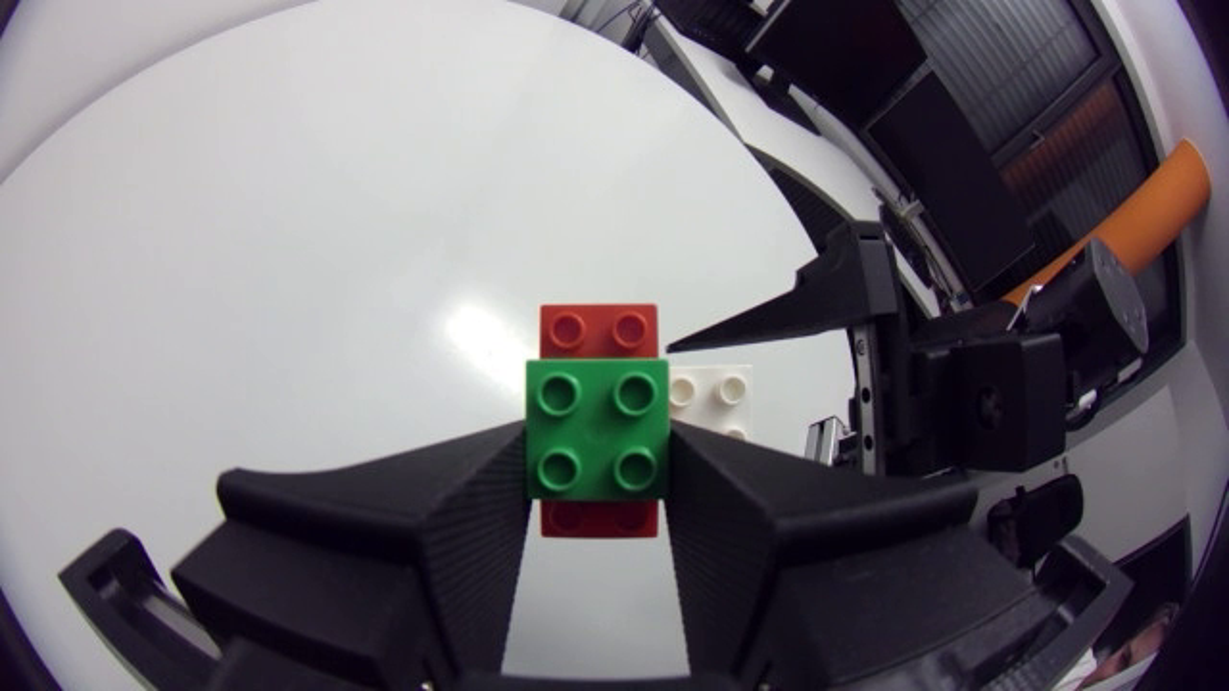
A grasp on the small green brick requires a jaw opening of about 3.2 centimetres.
The camera sees the small green brick at a depth of 9.8 centimetres.
